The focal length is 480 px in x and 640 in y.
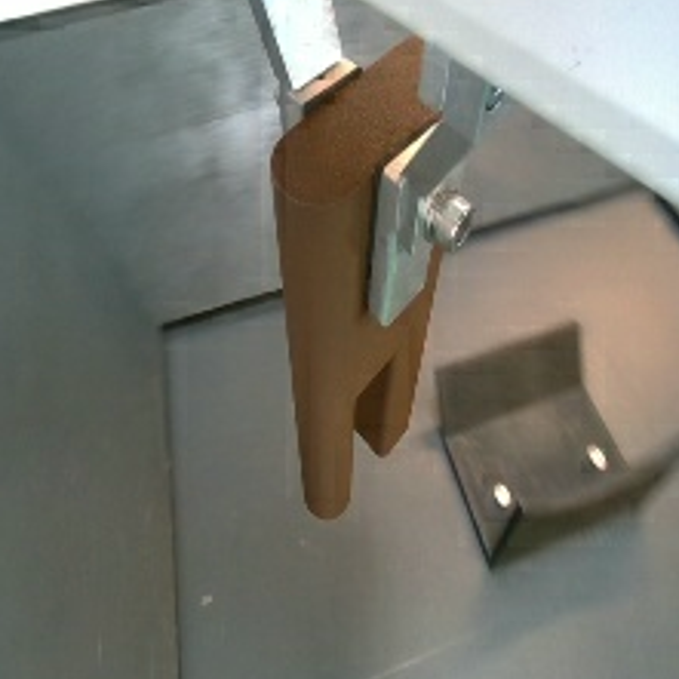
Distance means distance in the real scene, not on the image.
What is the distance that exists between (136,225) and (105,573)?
22.0 centimetres

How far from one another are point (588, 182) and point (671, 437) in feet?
0.698

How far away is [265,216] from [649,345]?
338mm

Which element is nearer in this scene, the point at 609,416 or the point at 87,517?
the point at 87,517

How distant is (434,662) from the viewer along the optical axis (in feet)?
0.974

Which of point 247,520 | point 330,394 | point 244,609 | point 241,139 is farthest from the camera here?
point 241,139

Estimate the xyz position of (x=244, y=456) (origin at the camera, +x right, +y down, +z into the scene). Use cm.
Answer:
(-7.3, 6.7, 36.5)

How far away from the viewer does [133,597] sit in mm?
287

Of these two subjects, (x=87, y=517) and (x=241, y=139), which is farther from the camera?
(x=241, y=139)

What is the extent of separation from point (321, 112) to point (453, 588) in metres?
0.264

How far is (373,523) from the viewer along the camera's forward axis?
13.36 inches

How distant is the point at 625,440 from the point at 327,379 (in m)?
0.302

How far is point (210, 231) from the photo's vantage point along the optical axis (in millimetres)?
418

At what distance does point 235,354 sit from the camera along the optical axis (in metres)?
0.411

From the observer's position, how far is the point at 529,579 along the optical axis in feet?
1.051

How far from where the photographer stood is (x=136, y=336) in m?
0.388

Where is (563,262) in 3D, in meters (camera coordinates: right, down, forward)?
(0.210, -0.054, 0.455)

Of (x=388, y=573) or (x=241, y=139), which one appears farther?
(x=241, y=139)

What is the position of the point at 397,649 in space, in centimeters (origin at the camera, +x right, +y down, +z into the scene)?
(3.7, 14.7, 30.0)

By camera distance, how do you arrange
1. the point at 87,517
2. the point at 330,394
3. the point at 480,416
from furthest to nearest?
the point at 480,416 > the point at 87,517 > the point at 330,394

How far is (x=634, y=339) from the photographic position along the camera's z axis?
41.2 centimetres

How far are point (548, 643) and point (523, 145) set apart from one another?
0.335m

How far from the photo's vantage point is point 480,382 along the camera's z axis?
1.190ft
